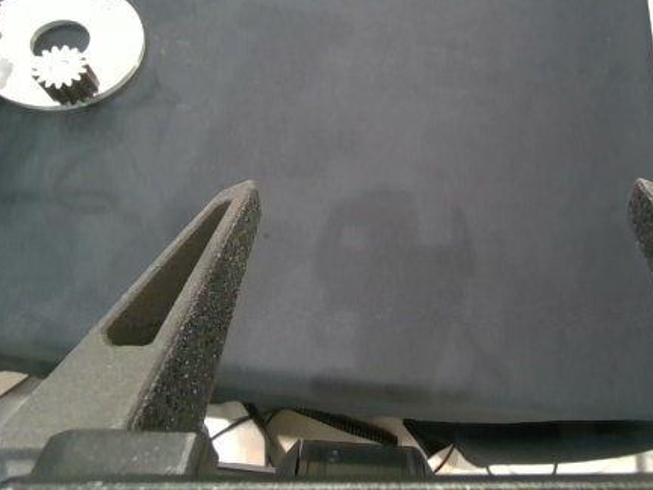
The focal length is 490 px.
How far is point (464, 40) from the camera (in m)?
0.500
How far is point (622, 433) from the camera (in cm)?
43.1
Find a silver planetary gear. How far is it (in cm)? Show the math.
Pixel: (62, 73)
Edge pixels: (42, 87), (86, 63)
Span in the image = √((86 − 42)² + (87 − 63)²) = 50 px
Physical span ≈ 3.8 cm
Depth = focal length × physical span ÷ span in the image = 490 × 3.8 ÷ 50 = 37.2 cm
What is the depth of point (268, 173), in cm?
42.1
